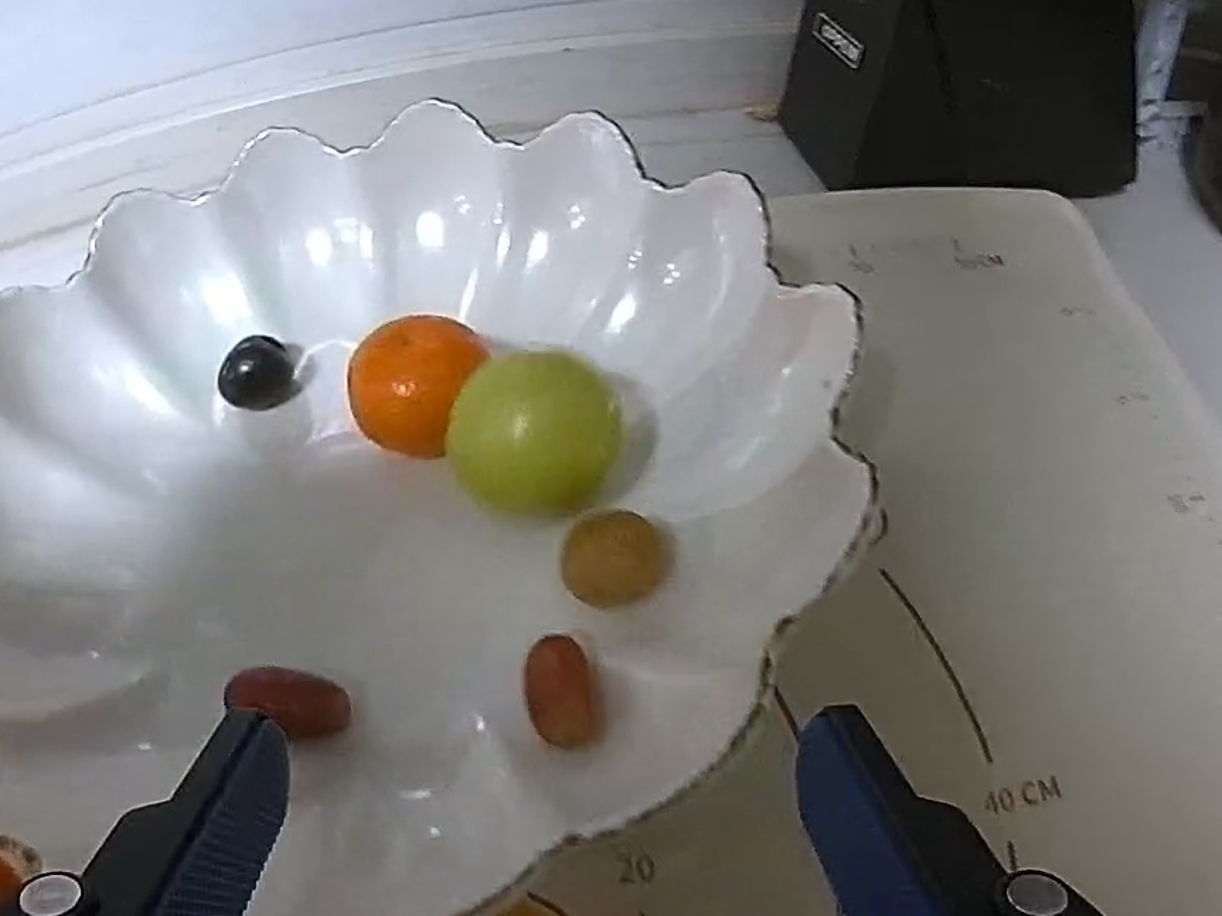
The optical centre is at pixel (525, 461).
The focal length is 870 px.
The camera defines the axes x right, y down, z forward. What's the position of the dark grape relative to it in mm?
(-97, -38, 284)
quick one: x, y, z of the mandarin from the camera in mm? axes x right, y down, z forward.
(-36, -30, 255)
